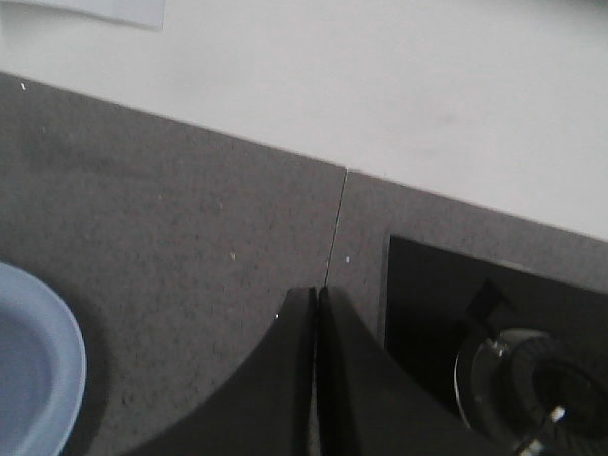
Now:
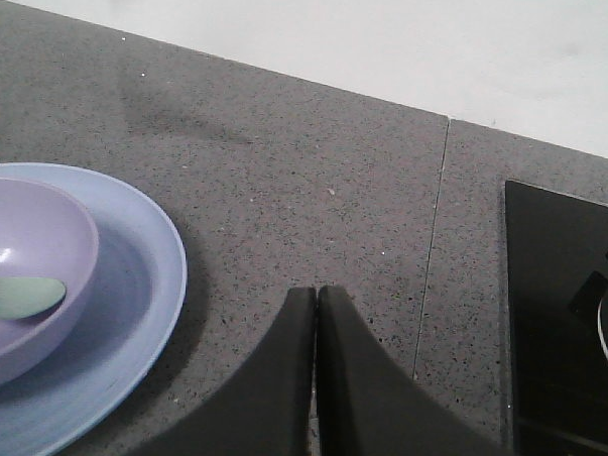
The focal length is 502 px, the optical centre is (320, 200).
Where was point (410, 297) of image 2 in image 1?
hidden
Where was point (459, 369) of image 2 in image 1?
hidden
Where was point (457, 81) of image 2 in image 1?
[351, 140]
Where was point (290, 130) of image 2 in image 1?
[197, 190]
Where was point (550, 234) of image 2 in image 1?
[423, 287]
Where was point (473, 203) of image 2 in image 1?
[361, 258]
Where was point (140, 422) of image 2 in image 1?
out of view
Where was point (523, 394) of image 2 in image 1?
hidden
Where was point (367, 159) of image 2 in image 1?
[268, 218]
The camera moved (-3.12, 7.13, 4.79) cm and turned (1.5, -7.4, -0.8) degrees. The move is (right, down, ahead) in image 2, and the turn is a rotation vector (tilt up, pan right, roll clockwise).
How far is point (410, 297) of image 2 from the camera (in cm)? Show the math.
Match in image 1: hidden, so can't triangulate
Depth by eye ≈ 35.6 cm
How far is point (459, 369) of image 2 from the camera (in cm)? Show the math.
Match in image 1: hidden, so can't triangulate
Depth by eye ≈ 31.6 cm
